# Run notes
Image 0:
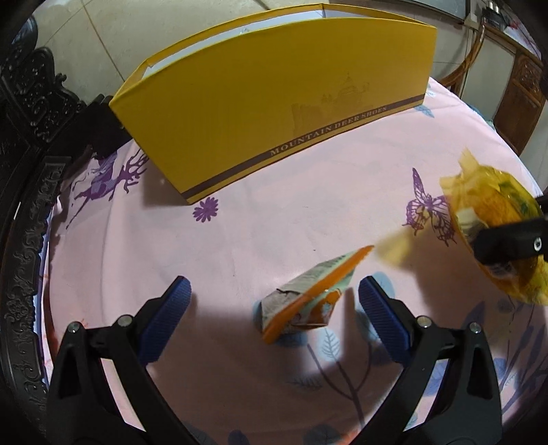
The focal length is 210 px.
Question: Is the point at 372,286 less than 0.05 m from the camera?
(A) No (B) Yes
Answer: A

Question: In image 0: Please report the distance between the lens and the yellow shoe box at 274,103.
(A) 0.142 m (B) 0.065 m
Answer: A

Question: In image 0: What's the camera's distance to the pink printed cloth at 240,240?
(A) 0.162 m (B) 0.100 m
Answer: A

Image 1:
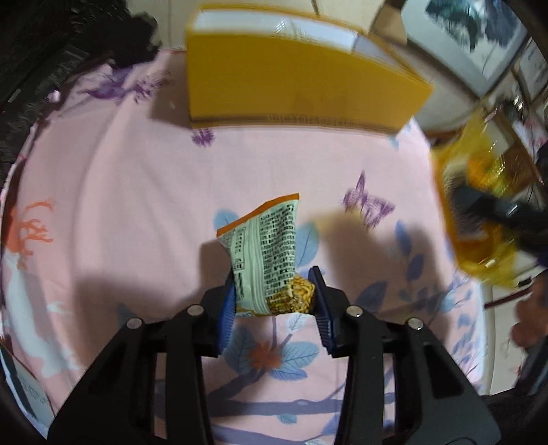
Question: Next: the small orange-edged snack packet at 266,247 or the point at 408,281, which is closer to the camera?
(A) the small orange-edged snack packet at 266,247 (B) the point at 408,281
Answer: A

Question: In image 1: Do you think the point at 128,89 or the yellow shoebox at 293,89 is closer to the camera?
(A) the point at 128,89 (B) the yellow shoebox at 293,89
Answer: B

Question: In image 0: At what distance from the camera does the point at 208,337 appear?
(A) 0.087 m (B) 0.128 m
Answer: B

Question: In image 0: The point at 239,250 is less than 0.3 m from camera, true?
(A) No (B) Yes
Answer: B

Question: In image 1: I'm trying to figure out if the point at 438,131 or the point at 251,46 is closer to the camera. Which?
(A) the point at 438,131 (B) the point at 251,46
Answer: B

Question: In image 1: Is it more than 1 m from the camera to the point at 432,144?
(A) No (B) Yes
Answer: A

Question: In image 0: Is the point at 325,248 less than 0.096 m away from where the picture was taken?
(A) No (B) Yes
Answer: A

